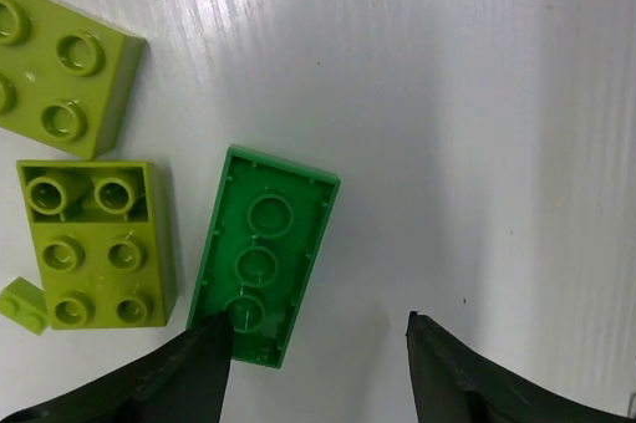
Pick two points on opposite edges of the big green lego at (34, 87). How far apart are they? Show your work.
Real size: about 3.1 cm
Edges: (17, 132), (65, 7)
Apparent size = sqrt((65 - 17)^2 + (132 - 7)^2) = 134 px
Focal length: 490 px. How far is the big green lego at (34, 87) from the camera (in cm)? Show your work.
Distance = focal length * real size / apparent size = 490 * 3.1 / 134 = 11.3 cm
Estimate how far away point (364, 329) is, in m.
0.168
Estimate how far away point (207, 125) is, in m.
0.137
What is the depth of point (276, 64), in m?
0.133
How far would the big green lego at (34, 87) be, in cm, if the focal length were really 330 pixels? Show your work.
Distance = focal length * real size / apparent size = 330 * 3.1 / 134 = 7.6 cm
